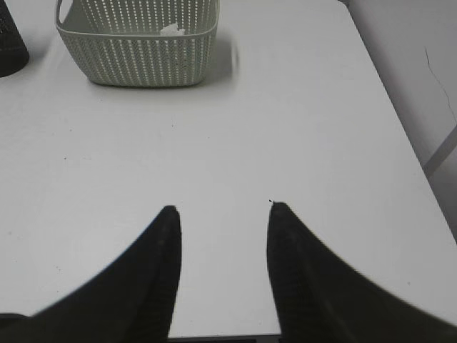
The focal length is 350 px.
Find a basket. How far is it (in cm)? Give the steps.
Position in the image: (111, 37)
Endpoints: (64, 43), (213, 43)
Size in pixels = 213 - 64 = 149 px
Physical size ~ 18.4 cm
Depth = focal length * physical size / size in pixels = 350 * 18.4 / 149 = 43.2 cm
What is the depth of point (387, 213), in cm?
37.9
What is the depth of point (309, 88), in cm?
50.3
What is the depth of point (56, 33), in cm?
56.7
